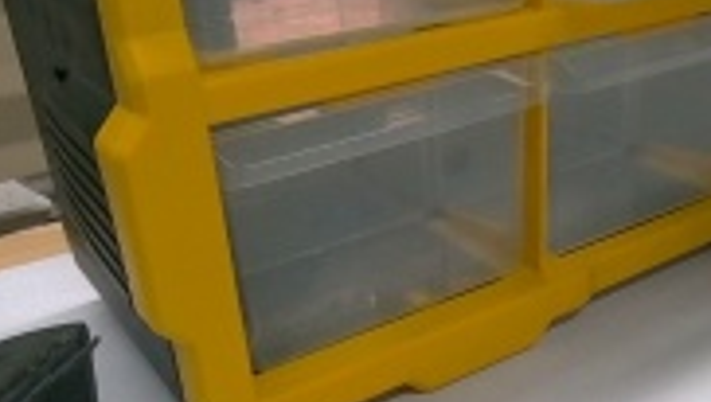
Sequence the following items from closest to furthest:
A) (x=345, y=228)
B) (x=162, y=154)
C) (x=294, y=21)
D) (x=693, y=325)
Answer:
1. (x=162, y=154)
2. (x=294, y=21)
3. (x=345, y=228)
4. (x=693, y=325)

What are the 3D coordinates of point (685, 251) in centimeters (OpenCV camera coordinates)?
(14.7, 2.2, 36.8)

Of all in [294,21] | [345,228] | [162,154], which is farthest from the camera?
[345,228]

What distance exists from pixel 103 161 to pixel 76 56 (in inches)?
1.81

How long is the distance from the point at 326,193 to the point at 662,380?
13.4 cm

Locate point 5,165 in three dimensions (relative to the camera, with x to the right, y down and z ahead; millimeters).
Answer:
(-557, -52, 1417)

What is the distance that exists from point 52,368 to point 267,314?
0.183m

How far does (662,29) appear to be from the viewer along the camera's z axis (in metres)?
0.304

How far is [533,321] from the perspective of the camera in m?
0.306

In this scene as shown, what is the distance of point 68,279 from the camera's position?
0.396 metres

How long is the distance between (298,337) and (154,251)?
0.219ft

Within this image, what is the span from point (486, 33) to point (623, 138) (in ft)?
0.302

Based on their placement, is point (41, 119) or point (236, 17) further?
point (41, 119)

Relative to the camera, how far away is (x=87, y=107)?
0.254m

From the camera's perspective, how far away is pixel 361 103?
24.8 cm

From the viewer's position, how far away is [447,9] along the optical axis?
0.861ft

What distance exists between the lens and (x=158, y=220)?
8.66 inches

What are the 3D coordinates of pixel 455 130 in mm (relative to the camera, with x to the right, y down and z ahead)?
(33, -22, 279)

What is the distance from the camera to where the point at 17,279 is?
15.75 inches

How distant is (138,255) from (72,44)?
0.227ft

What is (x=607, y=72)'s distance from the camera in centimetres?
29.1

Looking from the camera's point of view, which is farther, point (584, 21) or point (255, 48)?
point (584, 21)

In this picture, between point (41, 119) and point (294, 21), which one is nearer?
point (294, 21)
